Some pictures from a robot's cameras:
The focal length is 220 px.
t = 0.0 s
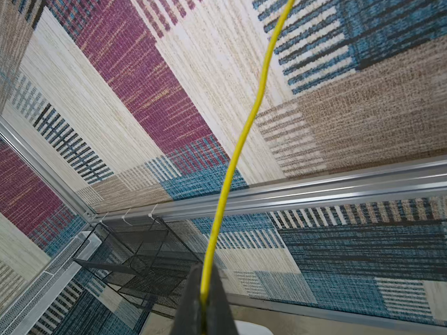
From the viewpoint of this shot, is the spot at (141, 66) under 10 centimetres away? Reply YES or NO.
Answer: NO.
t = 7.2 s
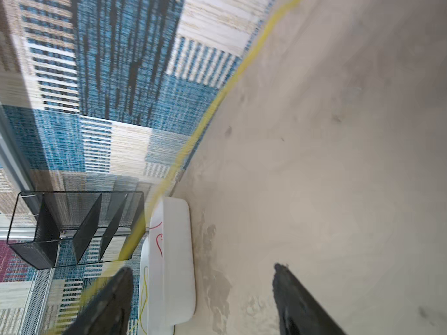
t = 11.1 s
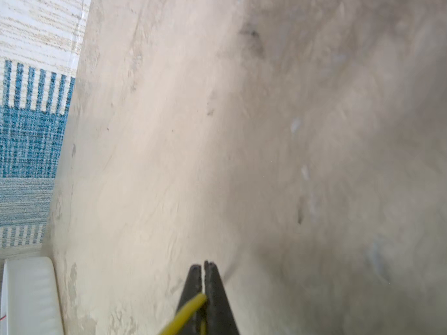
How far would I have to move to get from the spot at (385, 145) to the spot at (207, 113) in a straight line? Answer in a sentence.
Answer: Measured in 3D, the distance from the spot at (385, 145) to the spot at (207, 113) is 8 centimetres.
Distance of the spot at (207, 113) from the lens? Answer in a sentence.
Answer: The camera sees the spot at (207, 113) at a depth of 13 centimetres.
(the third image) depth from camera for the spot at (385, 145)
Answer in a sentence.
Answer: In camera coordinates, the spot at (385, 145) has a depth of 8 centimetres.
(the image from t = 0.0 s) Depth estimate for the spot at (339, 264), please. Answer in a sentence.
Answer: Relative to the camera, the spot at (339, 264) sits at a depth of 49 centimetres.
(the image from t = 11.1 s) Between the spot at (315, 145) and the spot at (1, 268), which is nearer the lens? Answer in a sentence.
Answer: Between the spot at (1, 268) and the spot at (315, 145), the lens is nearest to the spot at (315, 145).
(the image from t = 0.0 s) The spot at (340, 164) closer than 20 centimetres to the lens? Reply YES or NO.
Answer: NO.
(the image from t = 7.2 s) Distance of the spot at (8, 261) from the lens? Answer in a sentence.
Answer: The distance from the camera to the spot at (8, 261) is 74 centimetres.
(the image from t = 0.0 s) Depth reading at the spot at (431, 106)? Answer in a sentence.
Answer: Along the camera's viewing axis, the spot at (431, 106) is 27 centimetres out.
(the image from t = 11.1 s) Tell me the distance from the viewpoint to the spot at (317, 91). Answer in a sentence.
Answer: Seen from the camera, the spot at (317, 91) lies at a depth of 9 centimetres.
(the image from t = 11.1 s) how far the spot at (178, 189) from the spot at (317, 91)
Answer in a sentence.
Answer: The real-world distance between the spot at (178, 189) and the spot at (317, 91) is approximately 10 centimetres.
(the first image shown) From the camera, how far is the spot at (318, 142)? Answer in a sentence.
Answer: The distance from the camera to the spot at (318, 142) comes out to 33 centimetres.
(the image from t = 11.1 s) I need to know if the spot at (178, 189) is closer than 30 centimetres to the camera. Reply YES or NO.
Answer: YES.
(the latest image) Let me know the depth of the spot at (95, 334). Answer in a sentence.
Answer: The distance from the camera to the spot at (95, 334) is 24 centimetres.
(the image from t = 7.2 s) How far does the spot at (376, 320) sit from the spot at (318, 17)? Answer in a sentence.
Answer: The actual distance between the spot at (318, 17) and the spot at (376, 320) is close to 23 centimetres.
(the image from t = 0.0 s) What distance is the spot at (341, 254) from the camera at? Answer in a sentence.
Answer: From the lens, the spot at (341, 254) is about 47 centimetres away.
